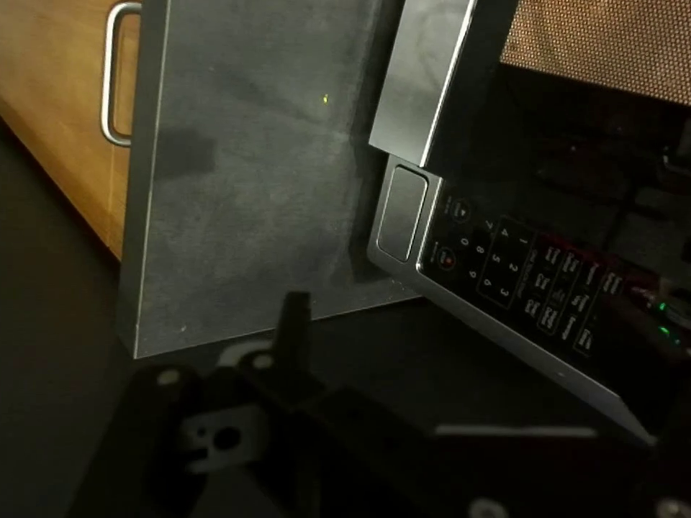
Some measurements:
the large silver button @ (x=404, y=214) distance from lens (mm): 392
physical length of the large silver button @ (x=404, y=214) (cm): 6.6
